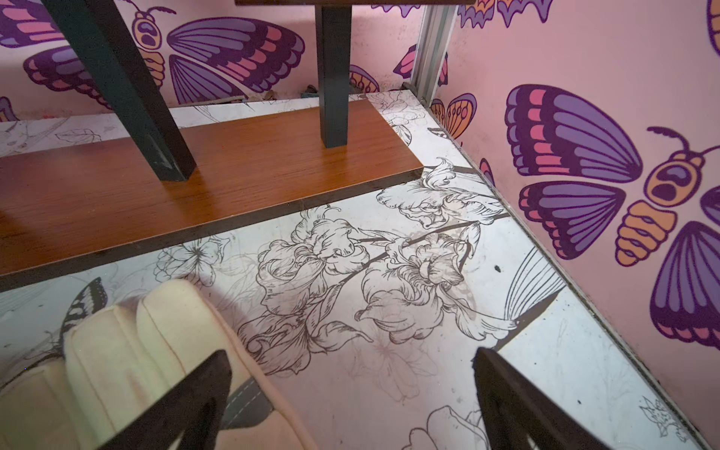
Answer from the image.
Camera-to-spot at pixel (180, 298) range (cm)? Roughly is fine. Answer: 17
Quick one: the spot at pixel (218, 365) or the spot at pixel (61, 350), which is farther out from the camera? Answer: spot at pixel (61, 350)
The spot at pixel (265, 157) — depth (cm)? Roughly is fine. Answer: 27
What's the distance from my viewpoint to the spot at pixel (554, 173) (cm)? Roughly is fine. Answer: 26
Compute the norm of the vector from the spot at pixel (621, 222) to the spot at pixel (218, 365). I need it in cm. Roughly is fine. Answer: 30
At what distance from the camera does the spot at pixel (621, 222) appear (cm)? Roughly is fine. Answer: 21
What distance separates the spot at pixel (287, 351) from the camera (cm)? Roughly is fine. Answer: 17
